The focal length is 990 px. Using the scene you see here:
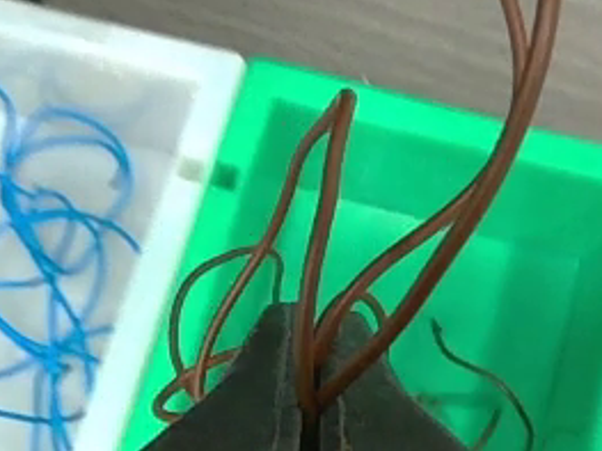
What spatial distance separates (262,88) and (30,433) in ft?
0.46

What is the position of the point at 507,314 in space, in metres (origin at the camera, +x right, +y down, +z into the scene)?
(0.067, 0.029, 0.320)

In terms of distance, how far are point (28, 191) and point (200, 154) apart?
0.10 meters

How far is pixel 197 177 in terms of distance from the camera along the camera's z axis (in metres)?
0.26

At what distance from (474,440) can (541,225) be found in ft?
0.23

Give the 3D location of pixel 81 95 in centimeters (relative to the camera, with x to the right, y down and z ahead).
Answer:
(-6.7, -4.0, 30.6)

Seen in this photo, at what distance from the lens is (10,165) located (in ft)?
1.13

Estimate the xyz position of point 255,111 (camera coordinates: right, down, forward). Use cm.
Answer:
(-1.2, -3.0, 26.3)

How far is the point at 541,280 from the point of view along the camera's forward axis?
1.055 ft

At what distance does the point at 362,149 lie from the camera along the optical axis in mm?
281

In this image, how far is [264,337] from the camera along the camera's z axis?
12.8 cm

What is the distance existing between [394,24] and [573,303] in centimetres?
11.8

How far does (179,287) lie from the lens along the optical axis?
25.3 centimetres

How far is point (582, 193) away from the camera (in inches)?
10.35

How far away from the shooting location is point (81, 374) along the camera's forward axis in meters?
0.32

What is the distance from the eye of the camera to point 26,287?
1.088ft

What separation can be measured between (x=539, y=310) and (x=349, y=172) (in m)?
0.08
